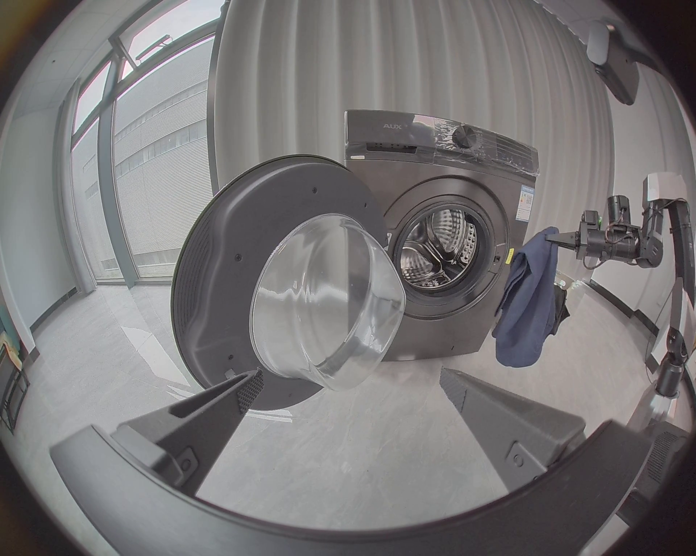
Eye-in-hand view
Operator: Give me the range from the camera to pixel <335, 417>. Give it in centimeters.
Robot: 52.9 cm.
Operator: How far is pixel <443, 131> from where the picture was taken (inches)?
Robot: 14.0 in.
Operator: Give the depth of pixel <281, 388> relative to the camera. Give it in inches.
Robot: 10.2 in.
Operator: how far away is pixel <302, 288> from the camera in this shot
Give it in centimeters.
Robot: 25.2 cm.
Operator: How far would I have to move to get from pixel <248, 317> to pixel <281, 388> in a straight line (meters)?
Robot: 0.138 m.
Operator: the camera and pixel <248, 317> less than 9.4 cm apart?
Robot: No.
